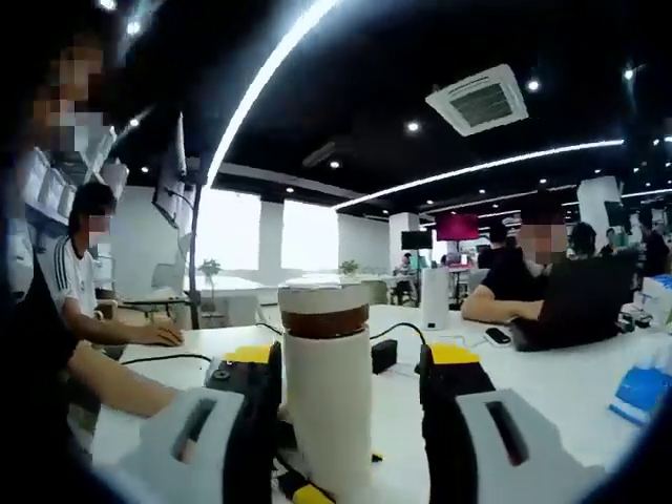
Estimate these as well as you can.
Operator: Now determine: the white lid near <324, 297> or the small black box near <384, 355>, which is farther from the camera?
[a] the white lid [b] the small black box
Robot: [b] the small black box
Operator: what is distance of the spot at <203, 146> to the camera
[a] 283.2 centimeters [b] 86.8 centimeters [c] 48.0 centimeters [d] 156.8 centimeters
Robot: [a] 283.2 centimeters
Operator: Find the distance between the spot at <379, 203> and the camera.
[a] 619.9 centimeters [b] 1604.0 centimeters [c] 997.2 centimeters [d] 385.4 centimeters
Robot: [a] 619.9 centimeters
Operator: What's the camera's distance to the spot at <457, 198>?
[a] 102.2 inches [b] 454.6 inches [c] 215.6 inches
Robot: [c] 215.6 inches
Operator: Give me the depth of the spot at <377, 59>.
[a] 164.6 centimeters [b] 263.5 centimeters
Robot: [a] 164.6 centimeters
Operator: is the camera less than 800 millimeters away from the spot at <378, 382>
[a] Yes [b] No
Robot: [a] Yes
